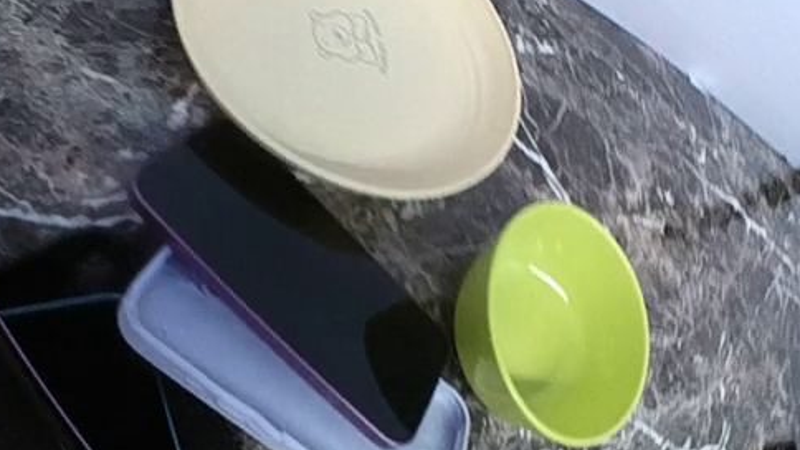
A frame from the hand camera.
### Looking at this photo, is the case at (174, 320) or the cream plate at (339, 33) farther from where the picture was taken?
the cream plate

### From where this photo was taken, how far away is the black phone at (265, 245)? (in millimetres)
215 mm

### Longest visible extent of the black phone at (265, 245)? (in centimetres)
14.4 cm

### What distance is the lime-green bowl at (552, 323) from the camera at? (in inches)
11.2 in

